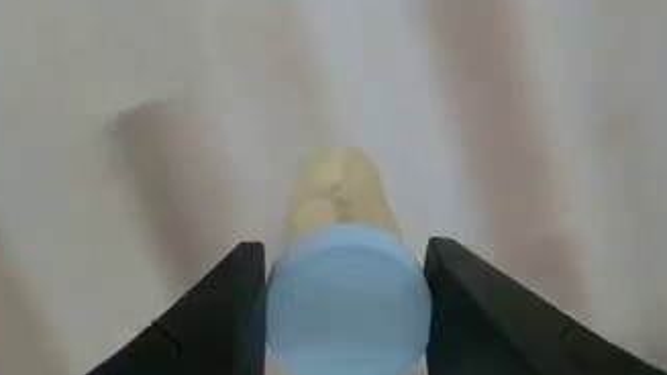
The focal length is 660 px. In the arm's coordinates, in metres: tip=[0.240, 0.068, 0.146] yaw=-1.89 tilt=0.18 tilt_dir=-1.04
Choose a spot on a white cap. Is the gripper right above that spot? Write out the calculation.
White cap: at (349, 300)
Spot straight below the gripper: (334, 271)
Gap right in the picture: about -0.002 m
Gap up in the picture: about 0.002 m
Picture right, in the arm's axes = (cos(yaw), sin(yaw)) = (cos(-1.89), sin(-1.89)) = (-0.314, -0.949)
Picture up, in the arm's axes = (-sin(yaw), cos(yaw)) = (0.949, -0.314)
Move = gap right * picture right + gap up * picture up = -0.002 * (-0.314, -0.949) + 0.002 * (0.949, -0.314) = (0.003, 0.001) m
New position = tip + move = (0.240, 0.068) + (0.003, 0.001) = (0.243, 0.069) m
Distance to move = sqrt(0.003^2 + 0.001^2) = 0.003 m
Lined up (within 0.02 m)? 0.003 < 0.02, so yes
